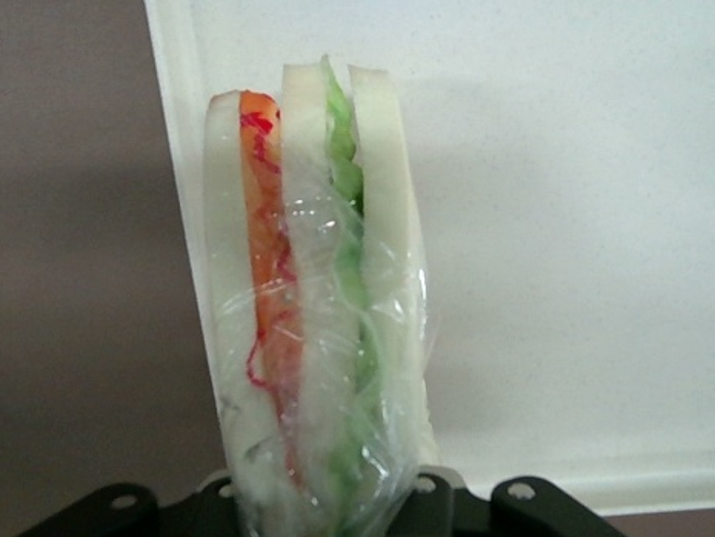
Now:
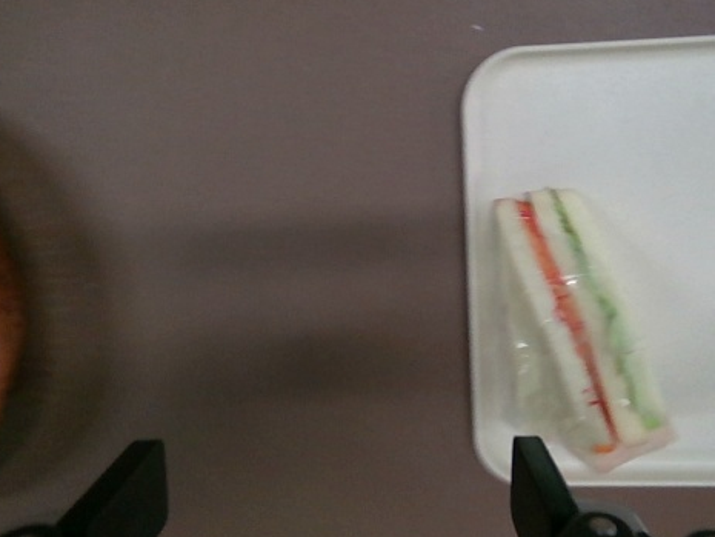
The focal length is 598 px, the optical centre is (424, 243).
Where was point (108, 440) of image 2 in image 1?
out of view
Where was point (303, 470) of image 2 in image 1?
out of view
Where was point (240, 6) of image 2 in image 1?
out of view
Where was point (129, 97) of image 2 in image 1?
out of view
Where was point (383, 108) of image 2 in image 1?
out of view
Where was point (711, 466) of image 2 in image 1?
[597, 483]
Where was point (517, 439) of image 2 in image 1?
on the gripper
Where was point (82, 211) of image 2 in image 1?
out of view
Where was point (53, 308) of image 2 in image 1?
out of view
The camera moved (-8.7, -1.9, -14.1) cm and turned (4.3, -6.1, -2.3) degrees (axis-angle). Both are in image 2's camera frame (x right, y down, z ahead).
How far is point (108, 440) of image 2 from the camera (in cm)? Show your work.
Match in image 1: out of view, so can't triangulate
Depth by eye ≈ 41.2 cm
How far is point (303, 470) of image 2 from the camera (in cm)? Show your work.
Match in image 1: out of view, so can't triangulate
Depth by eye ≈ 40.2 cm
